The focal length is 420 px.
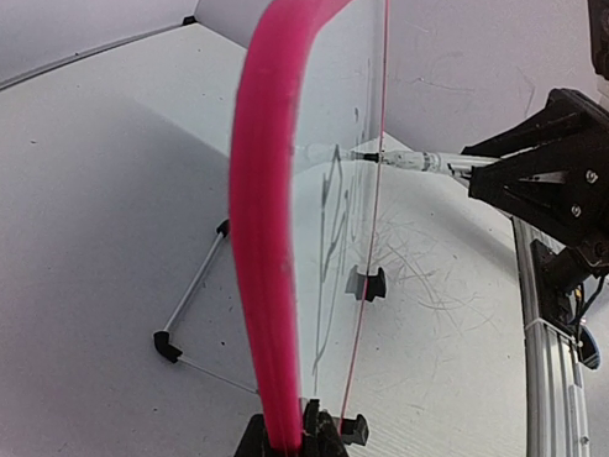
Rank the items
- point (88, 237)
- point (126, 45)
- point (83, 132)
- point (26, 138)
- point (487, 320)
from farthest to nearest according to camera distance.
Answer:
1. point (126, 45)
2. point (487, 320)
3. point (83, 132)
4. point (26, 138)
5. point (88, 237)

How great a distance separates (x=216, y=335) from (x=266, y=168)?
0.973 feet

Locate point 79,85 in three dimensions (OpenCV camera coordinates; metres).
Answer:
(-0.278, -0.175, 0.449)

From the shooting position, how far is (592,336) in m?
0.55

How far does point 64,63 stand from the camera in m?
0.47

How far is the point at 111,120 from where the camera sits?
43.5 cm

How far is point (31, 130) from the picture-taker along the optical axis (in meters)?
0.37

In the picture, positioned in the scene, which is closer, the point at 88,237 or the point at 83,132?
the point at 88,237

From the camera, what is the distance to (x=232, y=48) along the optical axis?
0.70m

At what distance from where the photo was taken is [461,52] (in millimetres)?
634

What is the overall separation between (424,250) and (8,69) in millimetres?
578

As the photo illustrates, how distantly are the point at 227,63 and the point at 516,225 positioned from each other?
0.59 m

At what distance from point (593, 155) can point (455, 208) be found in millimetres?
496

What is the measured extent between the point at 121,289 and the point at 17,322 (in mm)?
88

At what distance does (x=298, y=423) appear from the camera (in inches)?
2.86

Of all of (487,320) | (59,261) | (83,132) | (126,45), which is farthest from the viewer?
(126,45)

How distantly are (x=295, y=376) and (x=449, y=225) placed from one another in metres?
0.58

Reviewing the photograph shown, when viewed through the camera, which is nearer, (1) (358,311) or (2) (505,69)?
(1) (358,311)

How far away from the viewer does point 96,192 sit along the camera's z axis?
1.175 feet

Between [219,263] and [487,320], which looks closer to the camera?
[219,263]

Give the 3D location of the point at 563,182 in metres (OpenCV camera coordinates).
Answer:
(0.132, -0.022, 0.185)

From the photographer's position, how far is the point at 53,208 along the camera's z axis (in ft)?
1.06

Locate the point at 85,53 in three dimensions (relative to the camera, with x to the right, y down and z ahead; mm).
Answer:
(-315, -250, 513)
